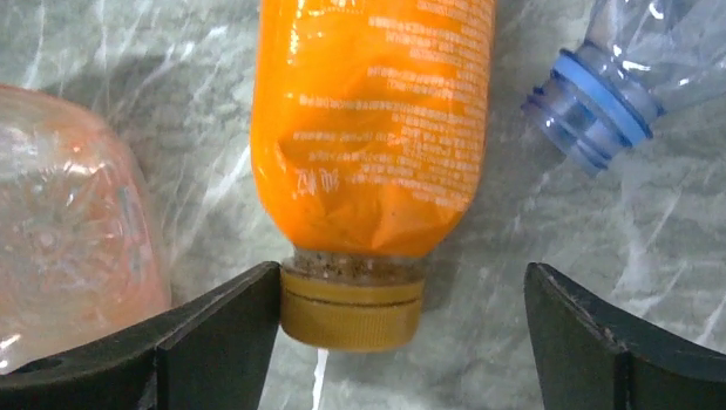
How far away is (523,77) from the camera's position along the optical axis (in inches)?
6.13

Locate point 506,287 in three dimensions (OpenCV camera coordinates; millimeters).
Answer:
(44, 25, 152)

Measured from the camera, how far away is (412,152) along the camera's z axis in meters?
0.12

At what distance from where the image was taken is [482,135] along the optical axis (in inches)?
5.16

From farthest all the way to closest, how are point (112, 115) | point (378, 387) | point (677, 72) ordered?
point (112, 115)
point (378, 387)
point (677, 72)

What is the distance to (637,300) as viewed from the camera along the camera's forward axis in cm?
13.7

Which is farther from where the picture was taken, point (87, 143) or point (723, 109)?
point (87, 143)

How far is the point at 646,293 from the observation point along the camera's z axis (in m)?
0.14

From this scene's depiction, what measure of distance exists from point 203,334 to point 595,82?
10.3 cm

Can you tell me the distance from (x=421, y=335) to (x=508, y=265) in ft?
0.12

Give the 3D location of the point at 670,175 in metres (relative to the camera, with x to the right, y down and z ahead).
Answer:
(0.089, -0.009, 0.137)

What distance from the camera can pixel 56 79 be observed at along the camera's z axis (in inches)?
9.02

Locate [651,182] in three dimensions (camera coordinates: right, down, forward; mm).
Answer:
(84, -7, 139)

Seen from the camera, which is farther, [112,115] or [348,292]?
[112,115]

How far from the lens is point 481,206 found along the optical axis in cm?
15.7

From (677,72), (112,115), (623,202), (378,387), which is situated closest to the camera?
(677,72)

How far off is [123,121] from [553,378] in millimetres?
185

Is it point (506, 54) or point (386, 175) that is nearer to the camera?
point (386, 175)

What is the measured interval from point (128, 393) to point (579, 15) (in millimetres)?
152

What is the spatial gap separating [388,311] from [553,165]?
0.07 m

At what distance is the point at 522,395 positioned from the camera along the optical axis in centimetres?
14.7

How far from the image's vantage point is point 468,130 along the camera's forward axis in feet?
0.41

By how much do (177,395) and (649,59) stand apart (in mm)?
126
